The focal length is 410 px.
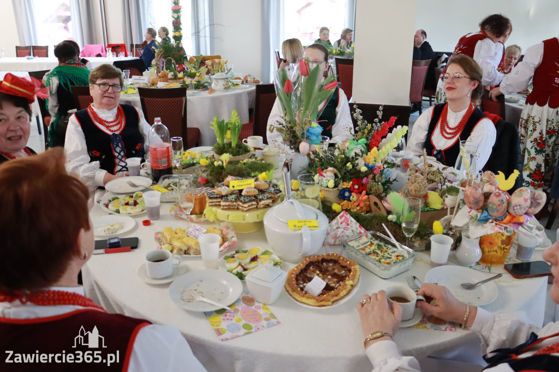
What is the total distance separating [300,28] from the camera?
372 inches

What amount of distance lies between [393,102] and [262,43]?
6347 millimetres

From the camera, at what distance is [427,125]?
9.02 ft

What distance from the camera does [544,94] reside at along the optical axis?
3484 millimetres

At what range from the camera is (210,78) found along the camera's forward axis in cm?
511

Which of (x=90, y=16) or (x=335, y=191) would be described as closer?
(x=335, y=191)

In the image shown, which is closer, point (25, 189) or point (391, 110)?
point (25, 189)

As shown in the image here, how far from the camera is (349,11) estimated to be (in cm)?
903

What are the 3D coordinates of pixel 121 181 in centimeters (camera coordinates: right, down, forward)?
(-80, -2, 204)

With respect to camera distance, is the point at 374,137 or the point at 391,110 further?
the point at 391,110

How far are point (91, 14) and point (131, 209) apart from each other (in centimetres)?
983

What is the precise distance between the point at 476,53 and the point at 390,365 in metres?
4.31

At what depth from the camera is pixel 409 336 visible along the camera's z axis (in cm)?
107

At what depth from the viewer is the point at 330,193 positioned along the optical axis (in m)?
1.71

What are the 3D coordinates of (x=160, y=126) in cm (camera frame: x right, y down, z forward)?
(-76, -38, 258)

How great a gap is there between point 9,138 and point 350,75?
504 centimetres

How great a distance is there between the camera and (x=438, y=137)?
268cm

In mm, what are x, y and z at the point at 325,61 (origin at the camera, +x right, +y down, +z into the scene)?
(333, -900, 2926)

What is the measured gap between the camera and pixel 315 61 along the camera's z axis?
113 inches

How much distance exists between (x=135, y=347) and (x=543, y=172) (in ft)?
12.8

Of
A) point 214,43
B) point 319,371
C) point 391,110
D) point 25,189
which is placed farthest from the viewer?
point 214,43

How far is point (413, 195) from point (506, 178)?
1.36 metres

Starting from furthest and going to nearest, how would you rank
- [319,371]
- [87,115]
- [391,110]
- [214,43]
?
[214,43], [391,110], [87,115], [319,371]
